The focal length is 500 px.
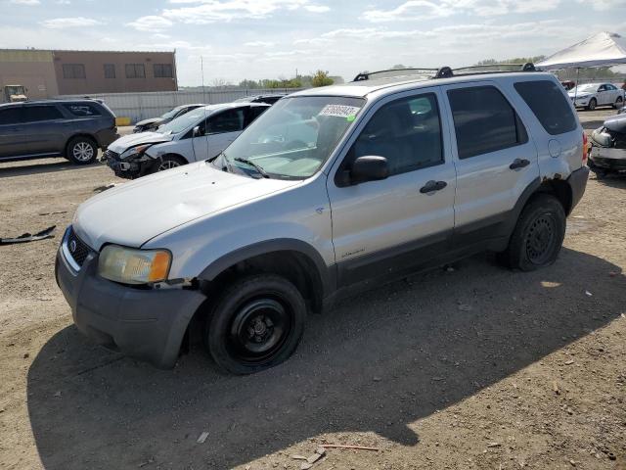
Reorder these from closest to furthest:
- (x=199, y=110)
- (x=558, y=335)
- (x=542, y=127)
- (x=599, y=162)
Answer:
(x=558, y=335), (x=542, y=127), (x=599, y=162), (x=199, y=110)

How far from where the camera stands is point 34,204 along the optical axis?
349 inches

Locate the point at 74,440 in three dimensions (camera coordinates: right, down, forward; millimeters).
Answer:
(-1340, 1153, 2830)

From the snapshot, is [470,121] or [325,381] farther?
[470,121]

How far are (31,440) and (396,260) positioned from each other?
104 inches

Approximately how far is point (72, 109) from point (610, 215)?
1308cm

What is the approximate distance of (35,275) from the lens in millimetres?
5254

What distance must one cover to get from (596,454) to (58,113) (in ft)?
47.5

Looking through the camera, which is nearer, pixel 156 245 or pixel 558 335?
pixel 156 245

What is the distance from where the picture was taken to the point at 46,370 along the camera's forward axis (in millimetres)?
3525

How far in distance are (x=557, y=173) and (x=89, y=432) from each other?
174 inches

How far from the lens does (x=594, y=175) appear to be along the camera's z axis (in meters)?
9.79

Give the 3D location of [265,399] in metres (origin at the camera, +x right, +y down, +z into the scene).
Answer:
(-0.30, 1.03, 3.13)

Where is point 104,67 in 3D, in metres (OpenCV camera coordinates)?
(-23.01, -18.48, 55.41)

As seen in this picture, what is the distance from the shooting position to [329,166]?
3.46 m

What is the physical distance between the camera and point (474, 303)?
4359 mm

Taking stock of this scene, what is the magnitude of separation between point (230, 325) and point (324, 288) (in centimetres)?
71

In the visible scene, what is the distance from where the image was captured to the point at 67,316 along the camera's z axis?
14.1 feet

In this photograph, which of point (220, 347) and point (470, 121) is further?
point (470, 121)

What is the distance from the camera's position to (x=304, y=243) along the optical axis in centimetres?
332

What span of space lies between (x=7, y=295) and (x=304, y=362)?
124 inches

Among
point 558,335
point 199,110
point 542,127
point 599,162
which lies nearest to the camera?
point 558,335

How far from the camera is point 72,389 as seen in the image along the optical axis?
3.31m
